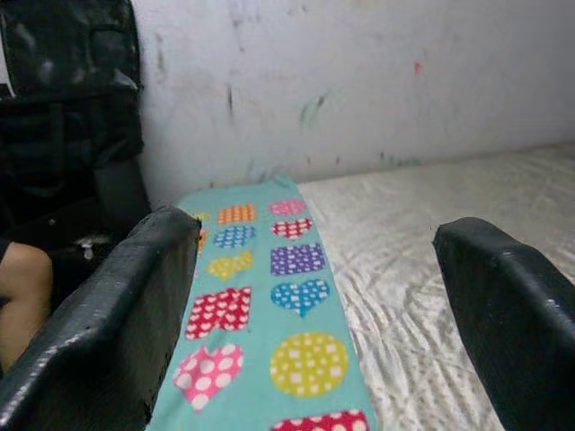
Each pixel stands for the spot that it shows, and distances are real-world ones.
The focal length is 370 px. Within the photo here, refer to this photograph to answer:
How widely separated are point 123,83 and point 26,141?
0.376 m

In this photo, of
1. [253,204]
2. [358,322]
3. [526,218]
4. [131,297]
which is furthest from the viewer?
[253,204]

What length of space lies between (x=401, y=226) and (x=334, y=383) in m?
0.528

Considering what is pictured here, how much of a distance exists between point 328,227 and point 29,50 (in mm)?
1085

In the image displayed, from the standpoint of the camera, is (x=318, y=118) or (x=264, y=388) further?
(x=318, y=118)

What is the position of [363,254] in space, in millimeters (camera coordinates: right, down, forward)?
(173, 96, 845)

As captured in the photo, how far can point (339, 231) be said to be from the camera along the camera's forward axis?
97.1 cm

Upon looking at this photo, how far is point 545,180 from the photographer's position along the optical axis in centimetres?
111.8

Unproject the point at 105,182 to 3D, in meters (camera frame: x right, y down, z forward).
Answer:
(-0.517, -0.085, 1.035)

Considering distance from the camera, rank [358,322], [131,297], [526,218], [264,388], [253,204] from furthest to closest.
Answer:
[253,204], [526,218], [358,322], [264,388], [131,297]

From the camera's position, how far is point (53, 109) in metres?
0.906

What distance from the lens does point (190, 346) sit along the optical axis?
628 mm

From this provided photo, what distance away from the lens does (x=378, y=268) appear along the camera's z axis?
783 millimetres

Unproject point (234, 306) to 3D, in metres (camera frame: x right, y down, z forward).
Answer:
(-0.106, 0.183, 0.716)

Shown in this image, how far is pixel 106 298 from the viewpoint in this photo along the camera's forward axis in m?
0.061

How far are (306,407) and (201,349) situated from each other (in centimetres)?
21.1

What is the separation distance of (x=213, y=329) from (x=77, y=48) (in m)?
1.042

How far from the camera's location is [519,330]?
0.067 meters

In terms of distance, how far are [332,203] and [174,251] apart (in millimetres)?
1074

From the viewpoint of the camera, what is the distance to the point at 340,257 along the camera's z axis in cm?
84.9

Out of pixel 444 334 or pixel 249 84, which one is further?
pixel 249 84

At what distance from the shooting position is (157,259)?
0.241 feet

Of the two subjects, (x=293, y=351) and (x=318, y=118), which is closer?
(x=293, y=351)
